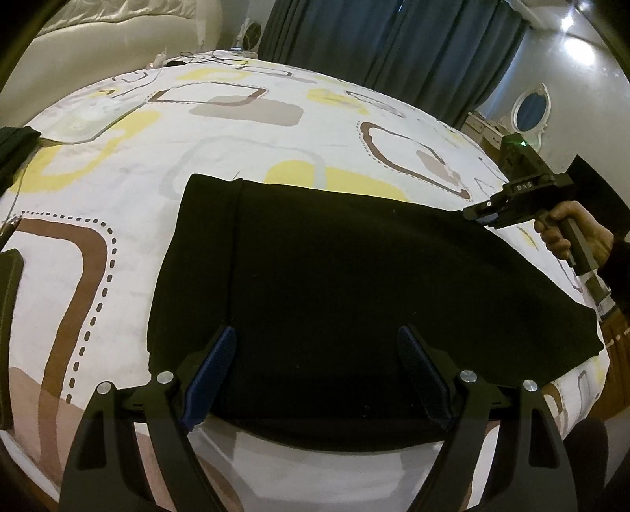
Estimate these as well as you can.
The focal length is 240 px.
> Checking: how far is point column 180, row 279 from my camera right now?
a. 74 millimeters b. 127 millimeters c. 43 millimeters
b. 127 millimeters
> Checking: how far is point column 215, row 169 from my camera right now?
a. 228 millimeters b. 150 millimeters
a. 228 millimeters
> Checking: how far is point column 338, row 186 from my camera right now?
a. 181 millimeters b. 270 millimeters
b. 270 millimeters
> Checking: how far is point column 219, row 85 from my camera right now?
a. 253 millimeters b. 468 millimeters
b. 468 millimeters
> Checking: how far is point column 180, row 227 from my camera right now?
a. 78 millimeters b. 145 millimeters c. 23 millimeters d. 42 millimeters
b. 145 millimeters
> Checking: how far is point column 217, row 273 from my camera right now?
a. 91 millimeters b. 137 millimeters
b. 137 millimeters
